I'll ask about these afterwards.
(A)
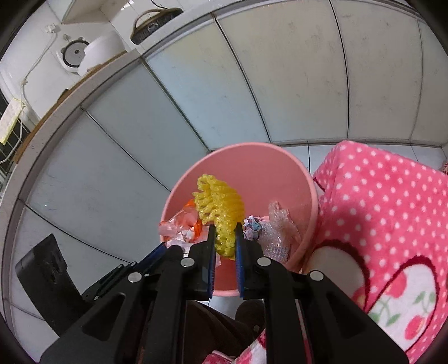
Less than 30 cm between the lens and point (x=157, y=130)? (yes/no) No.
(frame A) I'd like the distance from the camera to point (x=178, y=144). About 80.2 cm.
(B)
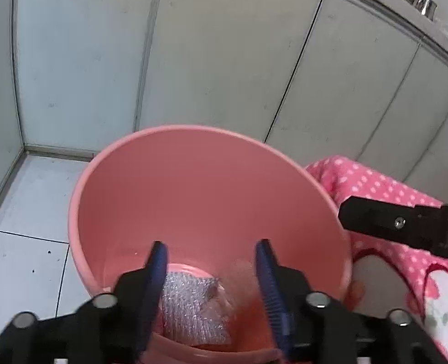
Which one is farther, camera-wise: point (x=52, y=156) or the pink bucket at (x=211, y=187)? Point (x=52, y=156).
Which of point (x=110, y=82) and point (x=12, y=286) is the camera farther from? Point (x=110, y=82).
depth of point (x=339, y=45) About 67.0 cm.
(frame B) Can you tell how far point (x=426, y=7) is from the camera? About 76.9 cm.
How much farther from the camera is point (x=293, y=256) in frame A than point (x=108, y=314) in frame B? 7.4 cm.
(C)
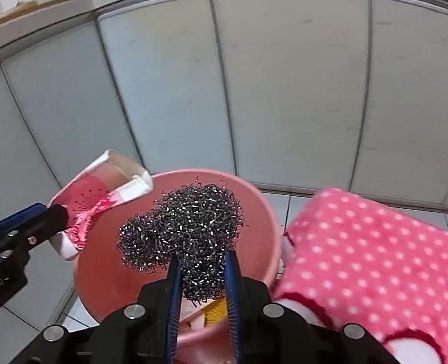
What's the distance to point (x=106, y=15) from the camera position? About 64.1 cm.
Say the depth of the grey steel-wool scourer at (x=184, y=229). About 12.7 cm.
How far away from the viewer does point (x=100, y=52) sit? About 71.2 cm.
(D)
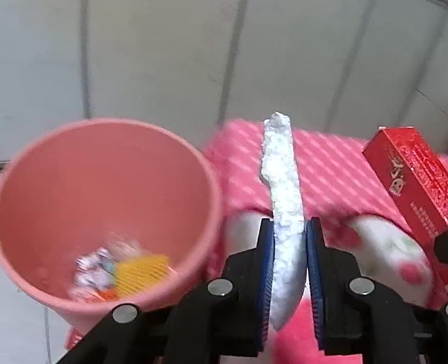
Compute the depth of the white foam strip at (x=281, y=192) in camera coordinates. About 12.9 cm.
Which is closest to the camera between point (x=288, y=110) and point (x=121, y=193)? Point (x=121, y=193).
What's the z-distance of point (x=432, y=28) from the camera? About 83.8 cm.
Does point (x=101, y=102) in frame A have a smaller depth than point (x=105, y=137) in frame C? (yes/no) Yes.
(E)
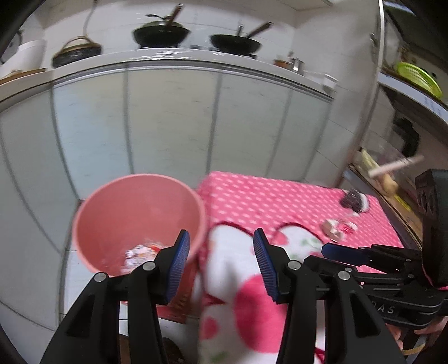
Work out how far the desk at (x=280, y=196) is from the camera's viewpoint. About 33.7 cm.
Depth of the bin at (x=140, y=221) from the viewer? About 36.4 cm.
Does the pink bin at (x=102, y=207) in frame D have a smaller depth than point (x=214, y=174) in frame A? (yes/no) No.
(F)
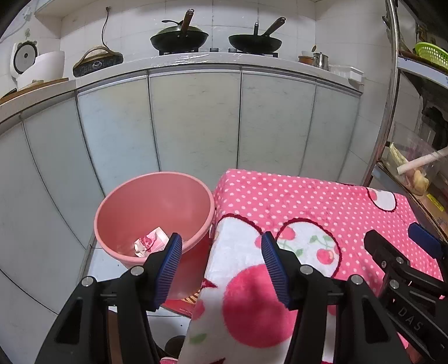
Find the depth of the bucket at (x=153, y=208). About 40.5 cm.
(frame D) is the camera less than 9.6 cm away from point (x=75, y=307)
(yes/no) No.
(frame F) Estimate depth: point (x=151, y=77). About 61.7 cm.
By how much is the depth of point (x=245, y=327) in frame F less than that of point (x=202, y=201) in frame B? 18.6 cm.
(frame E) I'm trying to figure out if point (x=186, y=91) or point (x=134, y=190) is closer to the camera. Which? Point (x=134, y=190).
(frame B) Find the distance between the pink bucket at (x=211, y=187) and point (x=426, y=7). About 121.4 cm.
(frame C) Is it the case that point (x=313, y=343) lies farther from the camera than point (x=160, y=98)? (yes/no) No.
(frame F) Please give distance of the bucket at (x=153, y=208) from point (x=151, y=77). About 56.0 cm.
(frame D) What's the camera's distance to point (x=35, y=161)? About 29.6 cm.
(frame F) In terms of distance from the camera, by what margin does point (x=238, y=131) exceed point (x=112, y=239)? About 54.4 cm.
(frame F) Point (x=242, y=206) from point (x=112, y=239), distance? About 25.6 cm.
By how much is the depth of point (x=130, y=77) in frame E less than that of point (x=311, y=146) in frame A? 26.4 cm.
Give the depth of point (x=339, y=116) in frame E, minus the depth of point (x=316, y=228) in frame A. 68.9 cm.
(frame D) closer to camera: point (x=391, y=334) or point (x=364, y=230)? Point (x=391, y=334).
